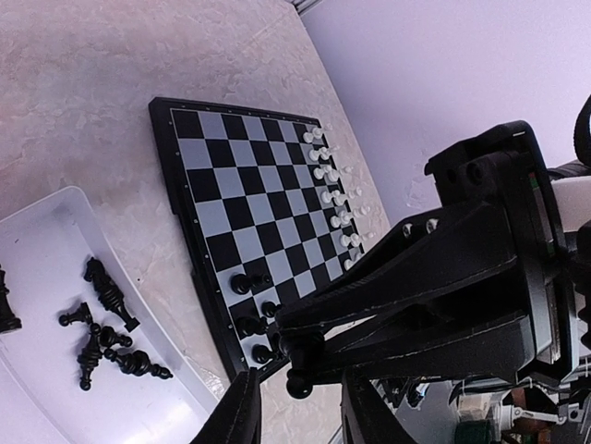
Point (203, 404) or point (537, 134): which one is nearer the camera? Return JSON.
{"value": "point (203, 404)"}
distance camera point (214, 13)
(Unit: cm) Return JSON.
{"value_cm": 39.6}
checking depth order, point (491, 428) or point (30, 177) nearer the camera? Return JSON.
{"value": "point (30, 177)"}
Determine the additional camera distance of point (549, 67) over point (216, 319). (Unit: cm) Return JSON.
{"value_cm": 17.3}
